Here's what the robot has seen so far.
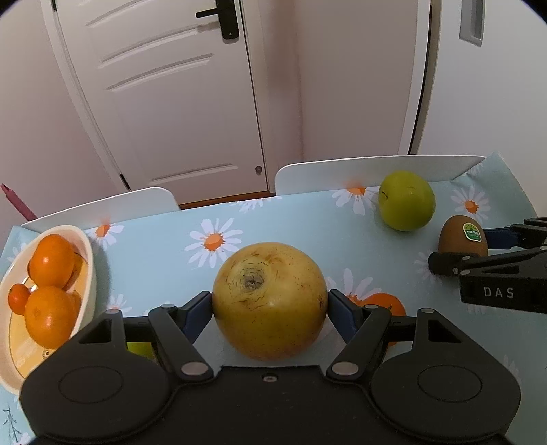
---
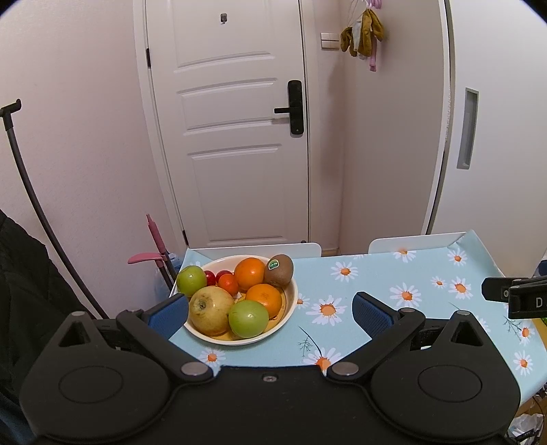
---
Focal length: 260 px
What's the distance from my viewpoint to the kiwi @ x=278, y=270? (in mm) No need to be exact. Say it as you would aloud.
four hundred eight millimetres
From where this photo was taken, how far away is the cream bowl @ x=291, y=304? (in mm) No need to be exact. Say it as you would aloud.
three hundred ninety millimetres
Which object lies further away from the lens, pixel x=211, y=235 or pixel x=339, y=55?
pixel x=211, y=235
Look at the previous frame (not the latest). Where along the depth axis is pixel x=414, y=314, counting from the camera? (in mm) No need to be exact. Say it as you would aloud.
one hundred seventy millimetres
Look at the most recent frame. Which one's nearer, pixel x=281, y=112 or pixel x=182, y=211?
pixel x=281, y=112
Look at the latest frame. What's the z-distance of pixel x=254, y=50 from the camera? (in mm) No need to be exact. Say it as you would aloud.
nine hundred sixty-eight millimetres
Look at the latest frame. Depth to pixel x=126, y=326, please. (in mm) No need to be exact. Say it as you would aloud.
seventy-eight millimetres
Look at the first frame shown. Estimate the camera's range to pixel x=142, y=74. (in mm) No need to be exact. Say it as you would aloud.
eight hundred six millimetres
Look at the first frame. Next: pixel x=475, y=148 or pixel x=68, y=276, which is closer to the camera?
pixel x=68, y=276
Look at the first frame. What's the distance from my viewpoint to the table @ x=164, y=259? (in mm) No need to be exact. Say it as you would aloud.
two hundred twenty-five millimetres
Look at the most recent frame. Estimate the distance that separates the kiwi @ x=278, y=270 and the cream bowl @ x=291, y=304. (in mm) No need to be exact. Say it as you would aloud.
fifty-eight millimetres
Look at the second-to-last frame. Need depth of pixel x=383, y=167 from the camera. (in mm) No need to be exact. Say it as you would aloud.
two hundred thirty-eight millimetres
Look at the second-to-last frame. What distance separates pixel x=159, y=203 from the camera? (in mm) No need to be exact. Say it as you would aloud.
two hundred forty-nine millimetres
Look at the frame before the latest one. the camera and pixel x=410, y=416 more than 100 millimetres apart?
no
